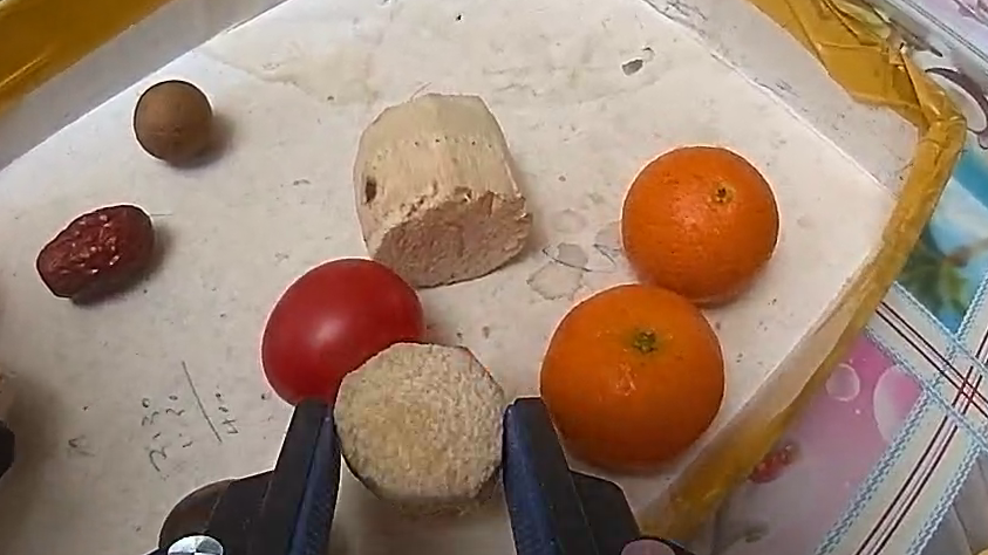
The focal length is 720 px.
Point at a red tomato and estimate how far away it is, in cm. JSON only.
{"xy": [348, 309], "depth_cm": 13.2}
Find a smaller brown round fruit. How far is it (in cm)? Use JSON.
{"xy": [172, 120], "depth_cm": 17.4}
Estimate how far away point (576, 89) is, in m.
0.196
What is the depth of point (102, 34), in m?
0.187
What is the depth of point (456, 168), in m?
0.142
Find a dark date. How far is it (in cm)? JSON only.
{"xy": [101, 251], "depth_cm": 15.7}
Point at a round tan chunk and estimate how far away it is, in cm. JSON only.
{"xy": [420, 415], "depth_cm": 11.5}
